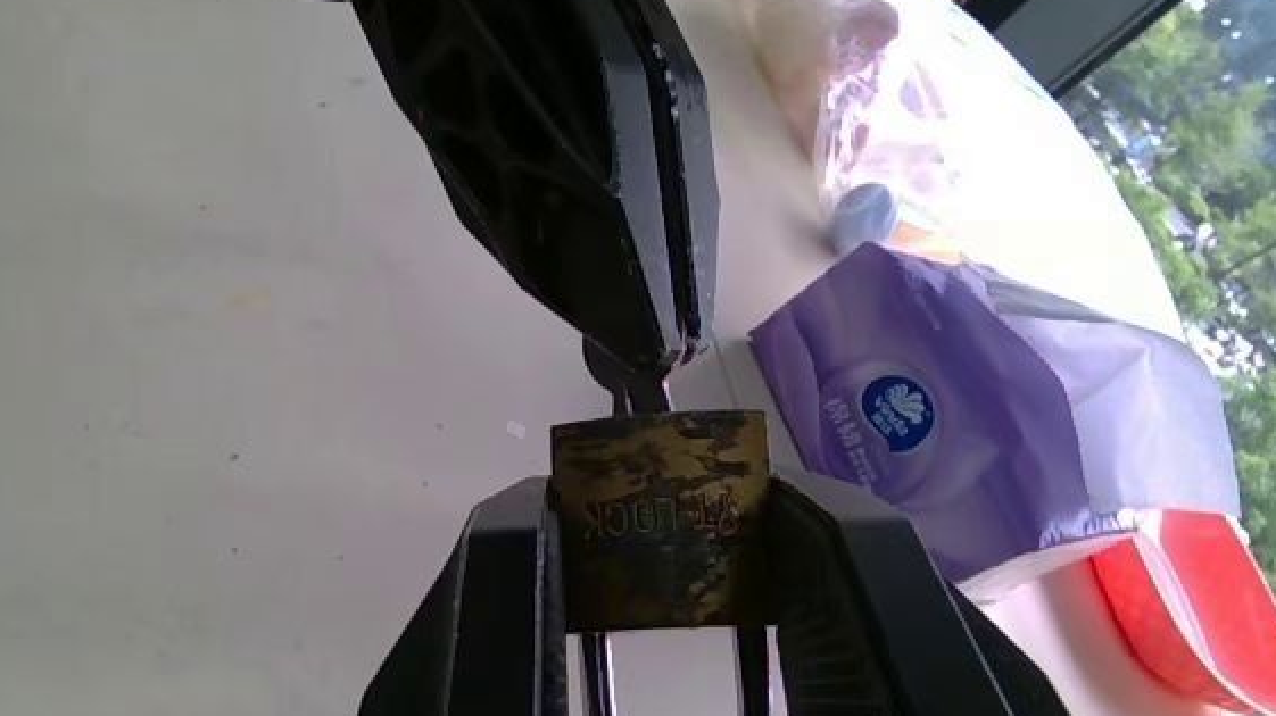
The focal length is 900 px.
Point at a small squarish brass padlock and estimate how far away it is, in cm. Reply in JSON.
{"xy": [663, 517], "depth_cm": 9.5}
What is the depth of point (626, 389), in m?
0.117
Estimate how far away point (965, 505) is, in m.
0.297
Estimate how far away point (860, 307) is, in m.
0.327
